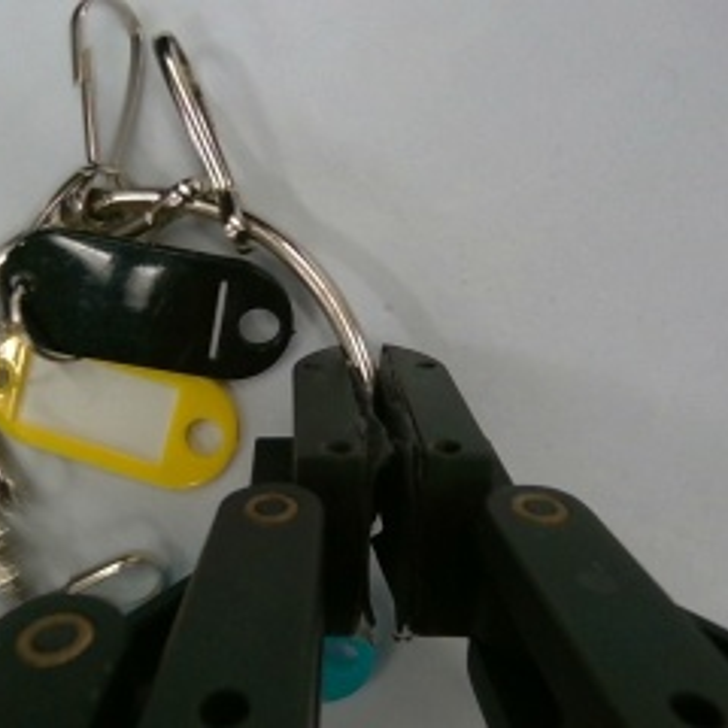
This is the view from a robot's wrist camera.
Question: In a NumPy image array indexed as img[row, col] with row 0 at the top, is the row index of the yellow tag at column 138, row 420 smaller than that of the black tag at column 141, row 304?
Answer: no

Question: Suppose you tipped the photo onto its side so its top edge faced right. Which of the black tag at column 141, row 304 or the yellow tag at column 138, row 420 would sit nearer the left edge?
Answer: the yellow tag

